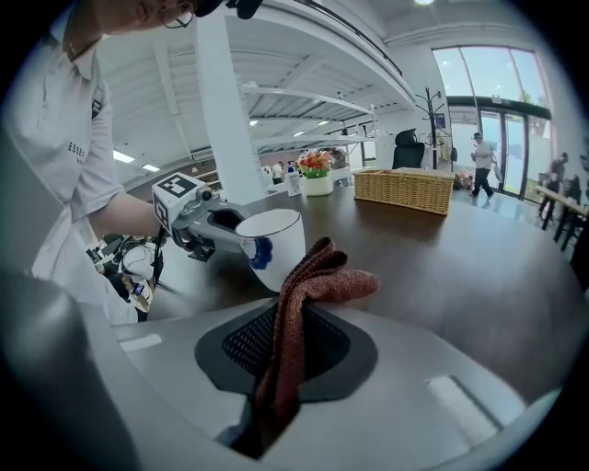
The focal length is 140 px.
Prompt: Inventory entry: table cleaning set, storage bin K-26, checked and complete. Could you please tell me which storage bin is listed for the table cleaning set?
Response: The table cleaning set is listed in storage bin K-26.

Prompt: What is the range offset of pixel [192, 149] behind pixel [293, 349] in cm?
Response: 358.4 centimetres

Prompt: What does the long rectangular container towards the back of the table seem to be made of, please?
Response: Woven wicker

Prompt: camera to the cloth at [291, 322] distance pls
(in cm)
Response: 8.8 centimetres

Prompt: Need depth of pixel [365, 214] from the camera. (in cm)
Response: 34.5 centimetres

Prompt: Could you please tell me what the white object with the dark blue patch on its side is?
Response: A cup or mug

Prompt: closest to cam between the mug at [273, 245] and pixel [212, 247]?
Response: The mug at [273, 245]

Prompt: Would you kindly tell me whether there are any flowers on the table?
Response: Yes, there are some colourful flowers on the table.

